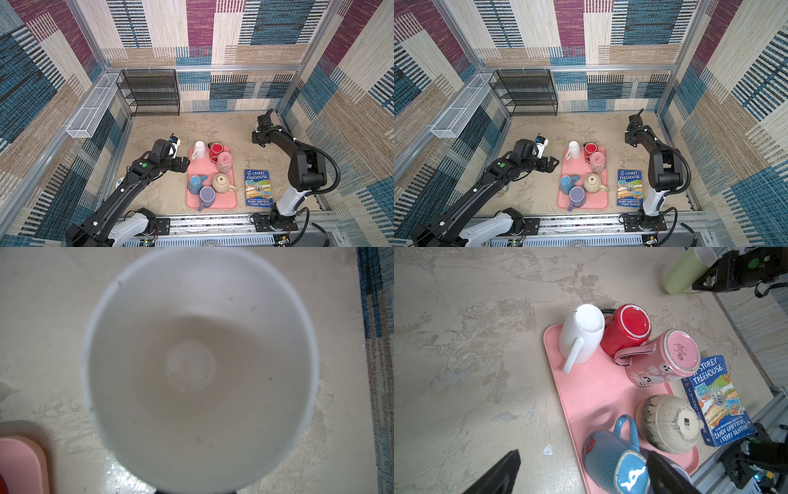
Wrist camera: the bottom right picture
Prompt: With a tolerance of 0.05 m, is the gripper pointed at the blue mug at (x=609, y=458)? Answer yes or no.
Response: No

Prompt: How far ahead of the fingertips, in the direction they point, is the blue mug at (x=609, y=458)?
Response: 5.4 cm

